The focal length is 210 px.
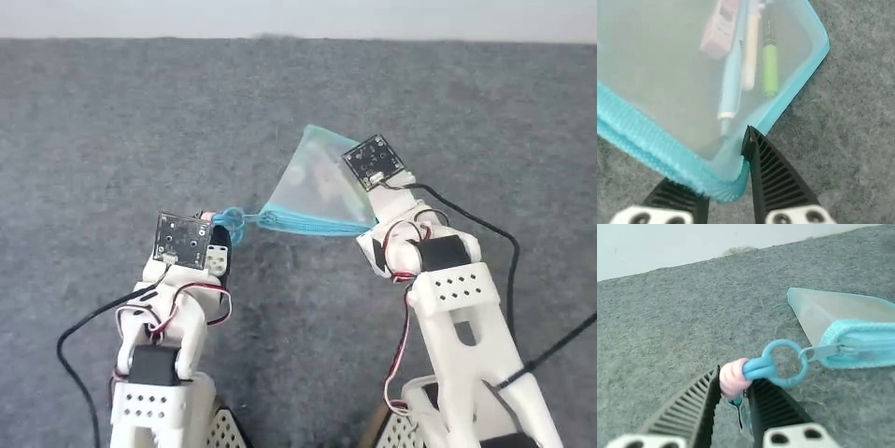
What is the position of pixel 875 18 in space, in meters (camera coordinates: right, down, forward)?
(0.148, -0.110, 0.248)

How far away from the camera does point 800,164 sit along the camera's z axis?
8.48 inches

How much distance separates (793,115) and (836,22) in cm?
12.1

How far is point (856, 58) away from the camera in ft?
0.781

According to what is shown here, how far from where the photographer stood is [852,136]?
228 millimetres

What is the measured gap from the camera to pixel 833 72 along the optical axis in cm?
23.3

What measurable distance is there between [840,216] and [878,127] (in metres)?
0.104

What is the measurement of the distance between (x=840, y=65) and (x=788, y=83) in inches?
2.62

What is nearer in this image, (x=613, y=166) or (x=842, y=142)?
(x=613, y=166)

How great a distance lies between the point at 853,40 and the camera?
0.788ft

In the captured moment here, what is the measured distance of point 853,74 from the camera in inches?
9.27

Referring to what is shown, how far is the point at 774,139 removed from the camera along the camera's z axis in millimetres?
215

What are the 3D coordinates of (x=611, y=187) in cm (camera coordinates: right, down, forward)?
(-12.0, 6.5, 18.1)

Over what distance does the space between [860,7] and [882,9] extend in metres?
0.030

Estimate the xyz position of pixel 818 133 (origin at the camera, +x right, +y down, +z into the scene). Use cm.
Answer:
(7.2, 2.3, 22.2)

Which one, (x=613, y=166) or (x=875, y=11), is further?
(x=875, y=11)

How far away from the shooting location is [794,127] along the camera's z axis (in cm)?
22.0

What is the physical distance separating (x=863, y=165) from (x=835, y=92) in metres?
0.083

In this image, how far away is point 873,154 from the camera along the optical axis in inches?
9.03

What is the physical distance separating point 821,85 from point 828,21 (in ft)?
0.247

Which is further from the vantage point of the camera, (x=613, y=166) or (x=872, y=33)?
(x=872, y=33)
